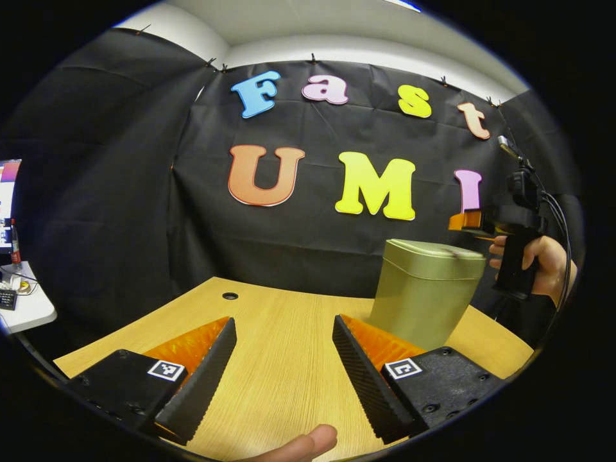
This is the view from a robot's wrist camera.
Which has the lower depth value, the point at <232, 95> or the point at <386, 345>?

the point at <386, 345>

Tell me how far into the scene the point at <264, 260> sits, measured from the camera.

76.1 centimetres

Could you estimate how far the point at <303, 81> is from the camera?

77.0 centimetres

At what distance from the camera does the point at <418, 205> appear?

79.9 centimetres

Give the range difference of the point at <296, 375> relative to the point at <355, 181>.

-50.4 centimetres

